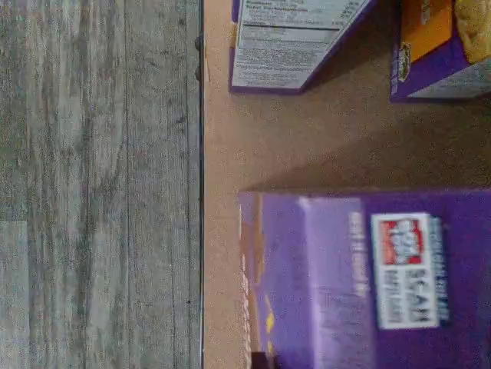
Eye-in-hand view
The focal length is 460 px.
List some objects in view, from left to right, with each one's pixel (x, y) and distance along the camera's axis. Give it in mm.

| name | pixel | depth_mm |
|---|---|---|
| purple cardboard box | [277, 46] | 197 |
| purple cardboard box | [442, 49] | 233 |

